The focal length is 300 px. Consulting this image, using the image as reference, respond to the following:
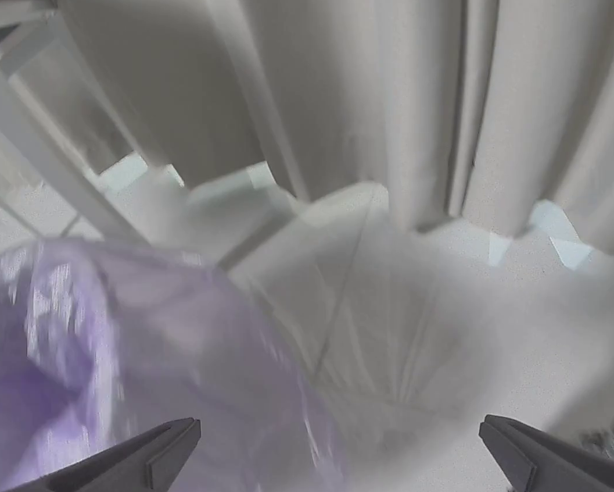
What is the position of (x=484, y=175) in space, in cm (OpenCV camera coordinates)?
(18.6, -7.8, 28.4)

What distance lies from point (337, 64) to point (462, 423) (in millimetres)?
386

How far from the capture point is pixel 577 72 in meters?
0.160

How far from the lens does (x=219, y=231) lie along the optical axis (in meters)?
0.488

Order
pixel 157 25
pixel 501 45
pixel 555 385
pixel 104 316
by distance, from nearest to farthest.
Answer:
pixel 104 316
pixel 501 45
pixel 555 385
pixel 157 25

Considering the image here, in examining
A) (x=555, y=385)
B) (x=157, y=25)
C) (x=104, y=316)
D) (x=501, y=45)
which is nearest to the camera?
(x=104, y=316)

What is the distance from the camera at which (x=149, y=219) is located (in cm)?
55.9

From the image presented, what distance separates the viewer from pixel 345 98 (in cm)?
32.1

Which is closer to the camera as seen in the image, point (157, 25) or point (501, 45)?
point (501, 45)

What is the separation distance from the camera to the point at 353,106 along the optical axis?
1.080ft

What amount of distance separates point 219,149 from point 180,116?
0.085 m

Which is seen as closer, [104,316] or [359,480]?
[104,316]

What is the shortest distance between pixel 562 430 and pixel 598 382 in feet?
0.239

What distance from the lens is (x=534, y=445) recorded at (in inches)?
2.12

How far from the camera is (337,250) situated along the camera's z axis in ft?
1.343

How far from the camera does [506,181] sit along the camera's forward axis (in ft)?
0.881

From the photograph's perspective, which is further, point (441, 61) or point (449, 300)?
point (449, 300)

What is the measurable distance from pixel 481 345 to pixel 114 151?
2.672ft

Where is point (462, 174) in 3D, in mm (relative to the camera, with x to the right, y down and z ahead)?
(168, -81, 299)

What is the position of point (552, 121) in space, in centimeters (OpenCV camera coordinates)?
(20.5, -11.2, 19.9)

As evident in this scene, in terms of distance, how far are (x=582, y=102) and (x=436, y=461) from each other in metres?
0.373

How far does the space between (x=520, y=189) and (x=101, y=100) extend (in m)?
0.631

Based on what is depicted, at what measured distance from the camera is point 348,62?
0.917 feet
